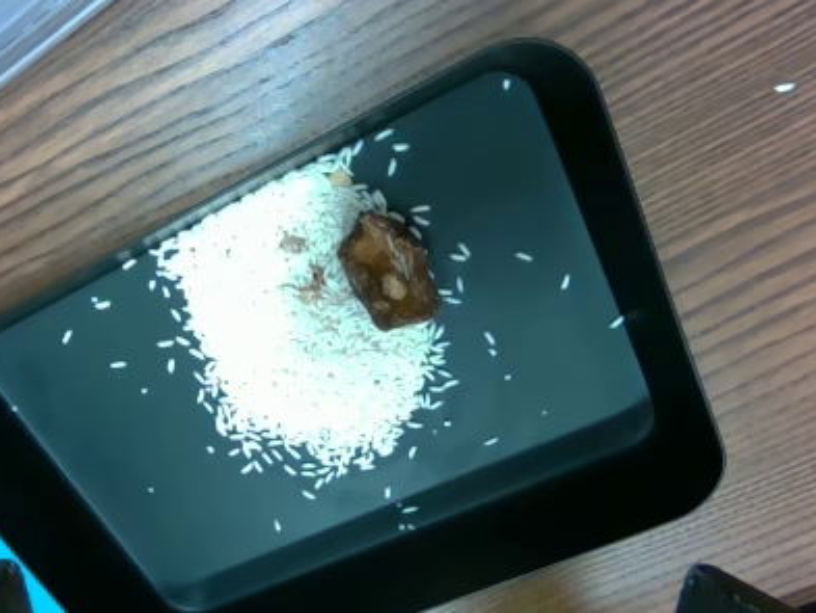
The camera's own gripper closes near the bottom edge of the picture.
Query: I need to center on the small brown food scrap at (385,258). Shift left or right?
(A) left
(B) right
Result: B
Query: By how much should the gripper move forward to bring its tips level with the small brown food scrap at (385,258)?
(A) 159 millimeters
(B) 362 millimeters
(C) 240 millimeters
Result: A
